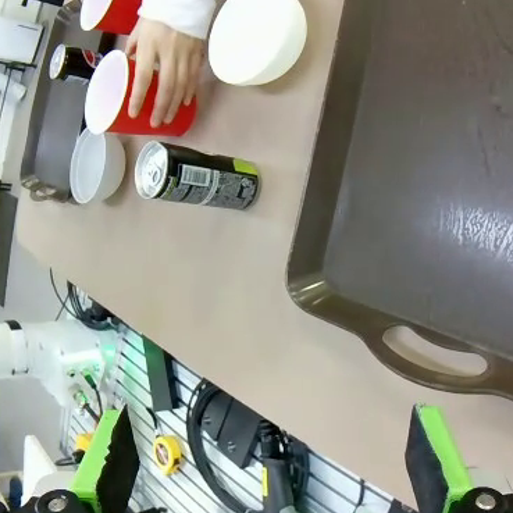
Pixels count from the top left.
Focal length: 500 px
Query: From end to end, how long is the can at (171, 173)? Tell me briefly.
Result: 12.2 cm or so.
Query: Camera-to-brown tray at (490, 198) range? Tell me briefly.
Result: Around 33.1 cm.
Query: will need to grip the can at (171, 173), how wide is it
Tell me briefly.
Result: Just about 4.6 cm.
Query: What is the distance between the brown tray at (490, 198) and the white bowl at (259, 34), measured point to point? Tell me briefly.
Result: About 26.0 cm, straight-line.
